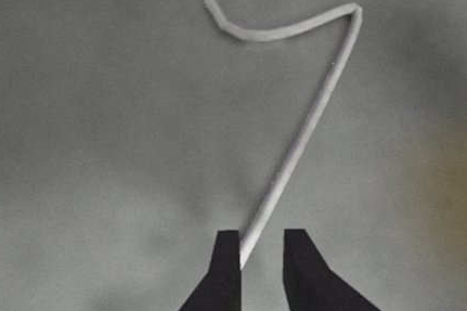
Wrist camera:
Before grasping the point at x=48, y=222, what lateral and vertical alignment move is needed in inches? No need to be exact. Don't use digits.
Three inches left, zero inches up
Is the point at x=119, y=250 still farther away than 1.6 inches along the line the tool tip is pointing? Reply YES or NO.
NO
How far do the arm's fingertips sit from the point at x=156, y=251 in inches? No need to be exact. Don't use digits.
Two inches
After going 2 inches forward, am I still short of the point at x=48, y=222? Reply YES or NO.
NO
